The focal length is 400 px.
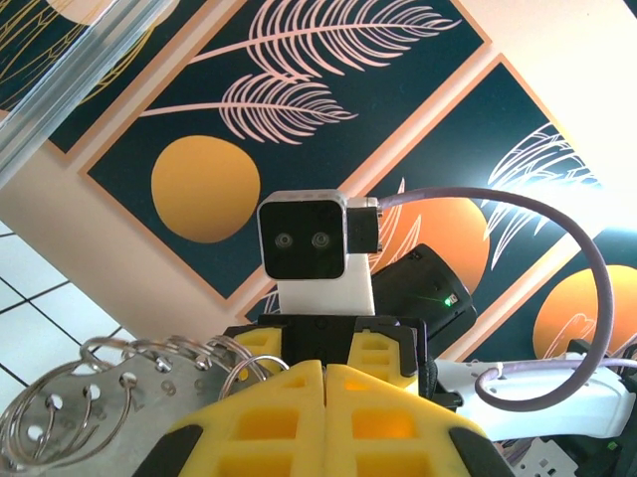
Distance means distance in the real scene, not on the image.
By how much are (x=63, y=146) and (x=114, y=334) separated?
315 millimetres

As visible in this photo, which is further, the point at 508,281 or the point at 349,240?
the point at 508,281

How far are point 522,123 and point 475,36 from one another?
0.540 feet

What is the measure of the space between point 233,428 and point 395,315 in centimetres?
20.7

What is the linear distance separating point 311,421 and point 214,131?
2.069 ft

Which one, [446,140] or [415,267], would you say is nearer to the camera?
[415,267]

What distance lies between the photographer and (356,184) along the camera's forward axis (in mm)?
666

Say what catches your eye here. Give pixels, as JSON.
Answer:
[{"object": "ring", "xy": [239, 370]}]

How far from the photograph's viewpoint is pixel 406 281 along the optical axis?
265mm

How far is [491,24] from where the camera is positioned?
63.3 cm

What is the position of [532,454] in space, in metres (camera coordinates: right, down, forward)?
(0.219, 0.217, 0.395)

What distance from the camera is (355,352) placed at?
0.508 feet

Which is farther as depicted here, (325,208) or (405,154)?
(405,154)

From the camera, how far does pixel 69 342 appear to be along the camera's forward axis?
483 millimetres

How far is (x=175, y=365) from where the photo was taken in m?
0.14

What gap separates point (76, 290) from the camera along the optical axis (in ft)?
1.87

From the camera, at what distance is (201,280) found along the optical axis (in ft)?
2.22

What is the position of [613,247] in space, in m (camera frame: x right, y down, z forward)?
(0.543, 0.013, 0.712)
